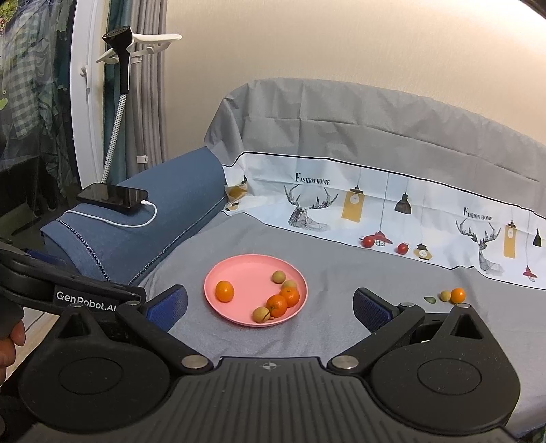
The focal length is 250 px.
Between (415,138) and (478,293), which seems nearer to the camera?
(478,293)

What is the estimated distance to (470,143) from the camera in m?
0.642

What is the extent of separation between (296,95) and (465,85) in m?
0.680

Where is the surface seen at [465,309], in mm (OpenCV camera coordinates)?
(75, 31, 74)

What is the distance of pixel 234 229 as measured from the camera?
0.687 meters

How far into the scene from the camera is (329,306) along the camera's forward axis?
18.75 inches

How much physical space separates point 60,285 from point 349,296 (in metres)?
0.502

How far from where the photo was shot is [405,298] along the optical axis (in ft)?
1.620

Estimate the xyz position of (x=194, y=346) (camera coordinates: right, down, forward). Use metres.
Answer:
(-0.126, 0.194, 0.374)

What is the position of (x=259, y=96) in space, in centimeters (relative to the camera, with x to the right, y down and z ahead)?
(-4.0, -45.0, 79.1)

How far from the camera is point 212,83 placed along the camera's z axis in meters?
0.972

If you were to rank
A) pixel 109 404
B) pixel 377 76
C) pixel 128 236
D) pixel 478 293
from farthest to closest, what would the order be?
1. pixel 377 76
2. pixel 478 293
3. pixel 128 236
4. pixel 109 404

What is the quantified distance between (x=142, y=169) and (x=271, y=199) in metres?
0.551

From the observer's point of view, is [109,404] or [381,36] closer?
[109,404]

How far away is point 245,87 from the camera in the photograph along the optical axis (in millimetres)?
793

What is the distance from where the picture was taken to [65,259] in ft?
1.063

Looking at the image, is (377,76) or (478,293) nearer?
(478,293)

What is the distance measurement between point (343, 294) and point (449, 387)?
49.2 centimetres

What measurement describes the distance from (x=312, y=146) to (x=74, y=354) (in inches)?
32.32

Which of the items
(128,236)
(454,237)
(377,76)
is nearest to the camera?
(128,236)

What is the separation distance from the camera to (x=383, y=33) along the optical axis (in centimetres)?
68.3

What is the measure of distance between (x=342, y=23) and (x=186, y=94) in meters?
0.754

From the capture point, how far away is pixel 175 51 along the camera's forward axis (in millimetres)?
939
